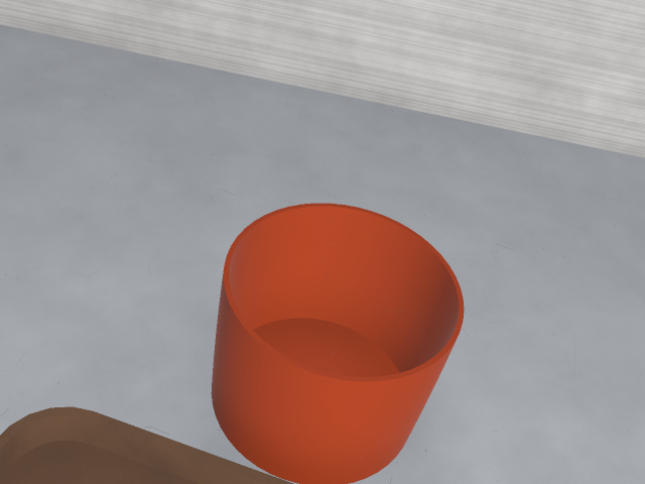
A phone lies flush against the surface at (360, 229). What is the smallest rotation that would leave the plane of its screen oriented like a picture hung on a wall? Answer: 0°
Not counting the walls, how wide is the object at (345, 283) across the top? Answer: 11.5 centimetres
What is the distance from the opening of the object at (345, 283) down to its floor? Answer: 8.9 centimetres
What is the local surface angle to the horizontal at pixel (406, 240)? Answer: 90°
